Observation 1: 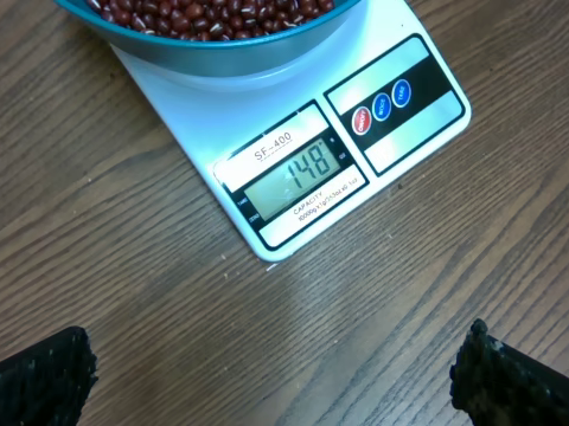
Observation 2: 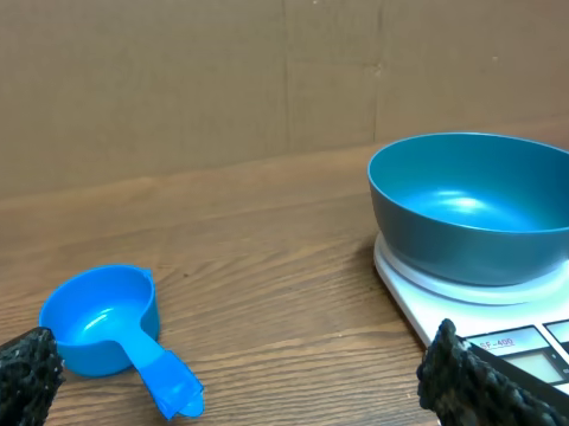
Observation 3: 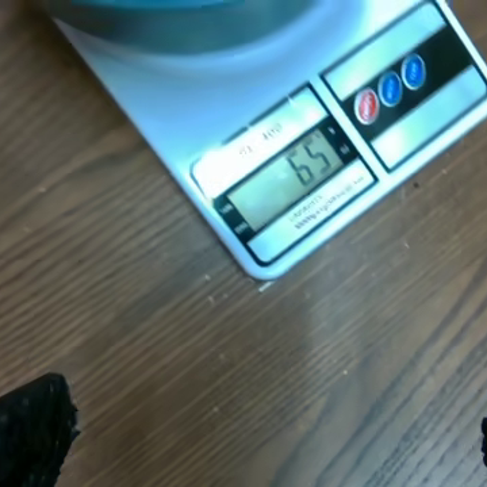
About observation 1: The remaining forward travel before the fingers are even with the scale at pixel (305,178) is 0.127 m.
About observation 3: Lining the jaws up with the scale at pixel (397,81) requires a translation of 0.050 m right and 0.050 m up.
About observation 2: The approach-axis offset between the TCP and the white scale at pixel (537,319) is 0.139 m.
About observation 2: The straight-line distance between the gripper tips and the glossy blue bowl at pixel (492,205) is 0.348 m.
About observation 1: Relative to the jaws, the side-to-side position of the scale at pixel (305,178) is 0.013 m right.
